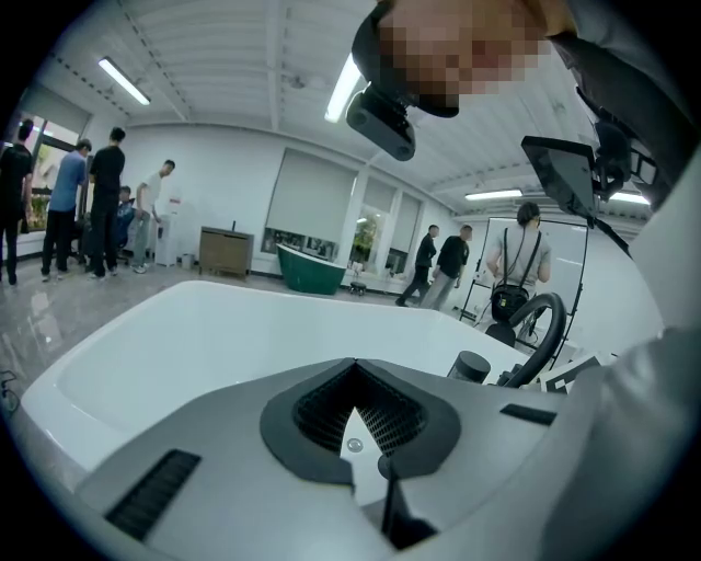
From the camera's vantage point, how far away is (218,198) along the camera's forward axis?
2231mm

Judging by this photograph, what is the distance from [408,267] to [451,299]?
5.183 ft

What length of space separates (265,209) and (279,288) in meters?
1.456

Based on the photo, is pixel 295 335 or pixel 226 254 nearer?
pixel 295 335

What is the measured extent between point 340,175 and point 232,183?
1.997 m

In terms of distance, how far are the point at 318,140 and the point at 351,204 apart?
1.345 m

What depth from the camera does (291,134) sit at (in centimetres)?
222.6

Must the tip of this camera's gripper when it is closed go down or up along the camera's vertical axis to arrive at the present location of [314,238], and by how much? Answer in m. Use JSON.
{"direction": "up", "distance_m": 0.819}

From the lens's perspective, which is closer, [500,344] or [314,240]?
[500,344]

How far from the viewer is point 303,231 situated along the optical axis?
119.64 inches

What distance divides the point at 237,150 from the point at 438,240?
496.9 cm

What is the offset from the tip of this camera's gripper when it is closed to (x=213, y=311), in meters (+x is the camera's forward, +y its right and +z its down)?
(0.360, -0.488, 0.067)

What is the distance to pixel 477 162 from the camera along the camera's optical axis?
6.617 feet

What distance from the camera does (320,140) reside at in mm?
2422

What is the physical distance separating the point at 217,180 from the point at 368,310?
330.9cm

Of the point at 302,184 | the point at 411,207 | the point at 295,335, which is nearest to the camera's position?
the point at 295,335

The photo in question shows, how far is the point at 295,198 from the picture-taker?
110.51 inches

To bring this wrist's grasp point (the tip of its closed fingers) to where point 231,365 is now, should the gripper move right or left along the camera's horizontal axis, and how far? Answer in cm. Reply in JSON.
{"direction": "left", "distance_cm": 42.7}

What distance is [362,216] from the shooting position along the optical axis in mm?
3314

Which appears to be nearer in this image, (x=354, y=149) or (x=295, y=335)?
(x=295, y=335)

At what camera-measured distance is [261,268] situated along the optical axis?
2802 millimetres

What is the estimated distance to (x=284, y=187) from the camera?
2671 mm

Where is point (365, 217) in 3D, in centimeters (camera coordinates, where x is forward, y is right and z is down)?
(334.6, 29.4, -125.6)

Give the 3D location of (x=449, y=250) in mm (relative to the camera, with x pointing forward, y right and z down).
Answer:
(2252, 1476, -403)

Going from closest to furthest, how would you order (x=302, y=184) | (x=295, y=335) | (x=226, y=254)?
(x=295, y=335) < (x=226, y=254) < (x=302, y=184)

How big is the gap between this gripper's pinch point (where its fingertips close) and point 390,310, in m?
0.685

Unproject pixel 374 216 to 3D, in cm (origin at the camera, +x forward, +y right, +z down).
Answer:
(341.4, 49.0, -131.0)
